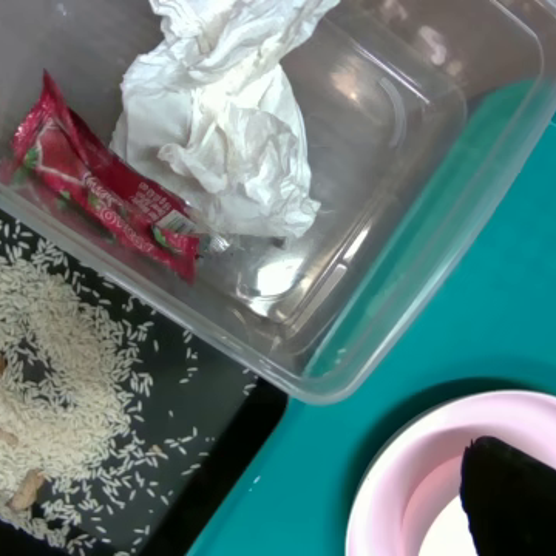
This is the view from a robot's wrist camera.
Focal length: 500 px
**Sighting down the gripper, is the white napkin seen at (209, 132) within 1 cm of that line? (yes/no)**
No

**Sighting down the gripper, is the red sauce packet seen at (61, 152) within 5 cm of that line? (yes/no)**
No

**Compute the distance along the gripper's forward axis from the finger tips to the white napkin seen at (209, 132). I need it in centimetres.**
18.8 cm ahead.

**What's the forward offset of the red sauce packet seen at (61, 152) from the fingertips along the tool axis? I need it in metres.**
Estimated 0.188 m.

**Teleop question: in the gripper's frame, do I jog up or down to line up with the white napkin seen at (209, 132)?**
Go up.

